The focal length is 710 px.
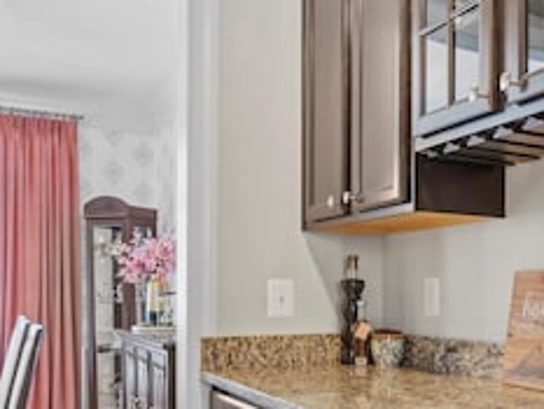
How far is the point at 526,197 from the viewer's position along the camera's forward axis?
1870mm

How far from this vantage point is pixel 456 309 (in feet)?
7.04

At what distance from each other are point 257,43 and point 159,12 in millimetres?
1646

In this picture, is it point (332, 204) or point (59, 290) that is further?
point (59, 290)

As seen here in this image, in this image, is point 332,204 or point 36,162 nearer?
point 332,204

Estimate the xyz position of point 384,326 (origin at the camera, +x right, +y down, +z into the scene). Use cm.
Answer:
(41, 45, 258)

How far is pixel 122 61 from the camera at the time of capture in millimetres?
4947

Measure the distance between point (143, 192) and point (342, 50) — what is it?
4.36 meters

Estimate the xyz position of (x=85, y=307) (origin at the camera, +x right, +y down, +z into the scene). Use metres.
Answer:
(-1.40, 0.83, 6.02)

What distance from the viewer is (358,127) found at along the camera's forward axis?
7.13 feet

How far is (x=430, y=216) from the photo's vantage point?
2007mm

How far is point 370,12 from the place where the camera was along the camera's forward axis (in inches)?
84.5

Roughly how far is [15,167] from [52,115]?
503 millimetres

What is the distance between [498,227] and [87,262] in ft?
14.8

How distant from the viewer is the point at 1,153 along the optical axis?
235 inches

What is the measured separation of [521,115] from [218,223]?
1263 millimetres

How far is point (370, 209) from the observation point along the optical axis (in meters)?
2.08

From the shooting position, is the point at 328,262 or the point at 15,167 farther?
the point at 15,167

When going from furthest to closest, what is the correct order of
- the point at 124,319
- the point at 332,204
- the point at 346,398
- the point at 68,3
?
the point at 124,319
the point at 68,3
the point at 332,204
the point at 346,398

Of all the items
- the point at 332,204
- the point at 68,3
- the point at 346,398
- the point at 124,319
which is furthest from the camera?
the point at 124,319

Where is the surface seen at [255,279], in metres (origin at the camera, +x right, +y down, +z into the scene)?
(-0.04, 0.26, 2.48)

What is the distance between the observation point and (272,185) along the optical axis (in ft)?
8.37

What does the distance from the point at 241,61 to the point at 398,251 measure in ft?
2.71
